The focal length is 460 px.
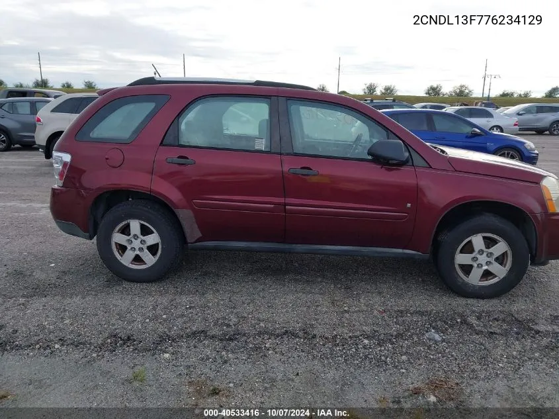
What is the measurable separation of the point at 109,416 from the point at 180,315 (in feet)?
3.76

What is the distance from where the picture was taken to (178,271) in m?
4.41

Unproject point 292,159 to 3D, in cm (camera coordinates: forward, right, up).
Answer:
(378, 10, 41)

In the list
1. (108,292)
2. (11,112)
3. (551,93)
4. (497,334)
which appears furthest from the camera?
(551,93)

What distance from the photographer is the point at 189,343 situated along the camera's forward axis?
312cm

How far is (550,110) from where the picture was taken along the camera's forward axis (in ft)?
71.7

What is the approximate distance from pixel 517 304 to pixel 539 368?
0.99 m

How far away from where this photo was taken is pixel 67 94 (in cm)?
1120

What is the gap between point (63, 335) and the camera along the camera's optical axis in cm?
321

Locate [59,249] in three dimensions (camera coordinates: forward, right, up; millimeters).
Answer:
(5004, -2386, -431)

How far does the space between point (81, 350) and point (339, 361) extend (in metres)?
1.69

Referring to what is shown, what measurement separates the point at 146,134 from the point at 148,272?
3.90 feet

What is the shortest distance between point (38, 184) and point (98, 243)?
5.59 m

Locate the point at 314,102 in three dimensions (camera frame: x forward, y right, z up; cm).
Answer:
(390, 30, 91)

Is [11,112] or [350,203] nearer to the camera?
[350,203]

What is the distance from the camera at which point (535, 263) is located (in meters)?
3.86

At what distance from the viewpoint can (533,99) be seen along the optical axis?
213 ft

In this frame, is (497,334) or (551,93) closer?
(497,334)

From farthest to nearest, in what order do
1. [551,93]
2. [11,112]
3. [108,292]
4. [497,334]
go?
[551,93] > [11,112] > [108,292] > [497,334]

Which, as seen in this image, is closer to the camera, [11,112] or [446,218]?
[446,218]

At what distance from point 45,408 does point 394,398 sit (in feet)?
6.24

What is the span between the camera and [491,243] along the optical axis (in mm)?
3789

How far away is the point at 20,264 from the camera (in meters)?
4.53
